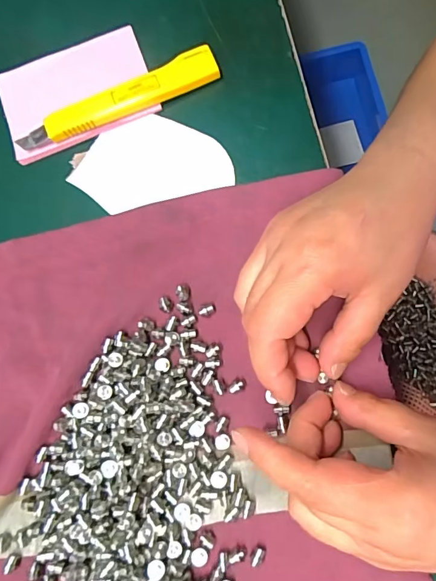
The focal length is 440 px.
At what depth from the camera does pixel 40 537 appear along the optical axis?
25.5cm

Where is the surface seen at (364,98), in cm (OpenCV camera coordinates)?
(35.4, -46.3, 100.5)

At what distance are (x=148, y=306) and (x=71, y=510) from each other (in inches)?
4.43

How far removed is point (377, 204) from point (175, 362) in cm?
13.9

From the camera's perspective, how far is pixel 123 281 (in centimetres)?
27.0

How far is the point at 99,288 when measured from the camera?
10.74 inches

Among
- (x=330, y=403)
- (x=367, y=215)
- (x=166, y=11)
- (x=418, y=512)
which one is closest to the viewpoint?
(x=418, y=512)

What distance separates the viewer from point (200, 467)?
24.3 cm

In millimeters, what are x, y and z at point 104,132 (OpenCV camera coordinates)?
(-70, -101, 291)

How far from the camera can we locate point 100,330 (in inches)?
10.54

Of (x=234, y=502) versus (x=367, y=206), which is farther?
(x=234, y=502)

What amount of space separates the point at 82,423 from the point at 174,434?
0.169ft

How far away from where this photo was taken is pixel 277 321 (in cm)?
19.3

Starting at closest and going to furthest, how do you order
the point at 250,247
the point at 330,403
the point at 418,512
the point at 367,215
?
the point at 418,512
the point at 367,215
the point at 330,403
the point at 250,247

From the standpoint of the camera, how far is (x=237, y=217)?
10.35 inches

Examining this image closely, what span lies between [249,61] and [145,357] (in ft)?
0.65

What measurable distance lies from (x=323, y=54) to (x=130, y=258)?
2.990 ft

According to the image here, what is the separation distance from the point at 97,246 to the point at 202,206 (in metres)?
0.07

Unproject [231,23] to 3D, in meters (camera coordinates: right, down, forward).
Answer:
(0.010, -0.176, 0.286)

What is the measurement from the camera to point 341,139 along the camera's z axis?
102.2cm

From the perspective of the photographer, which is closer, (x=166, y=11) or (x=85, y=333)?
(x=85, y=333)

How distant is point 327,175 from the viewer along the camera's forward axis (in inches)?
10.15

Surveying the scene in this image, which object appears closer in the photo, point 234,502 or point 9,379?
point 234,502
